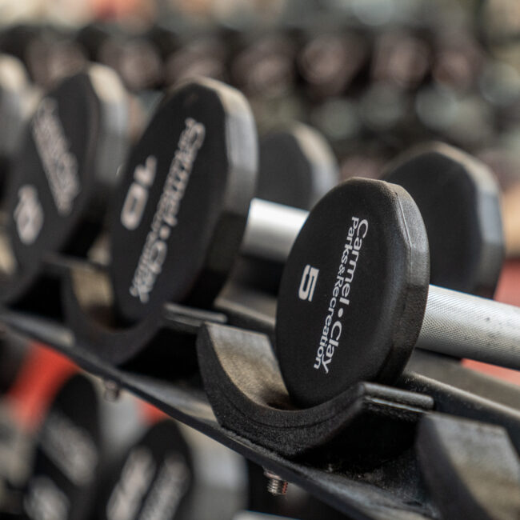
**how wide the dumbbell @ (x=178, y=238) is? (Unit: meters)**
0.135 m

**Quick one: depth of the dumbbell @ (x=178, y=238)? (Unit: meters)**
0.618 m

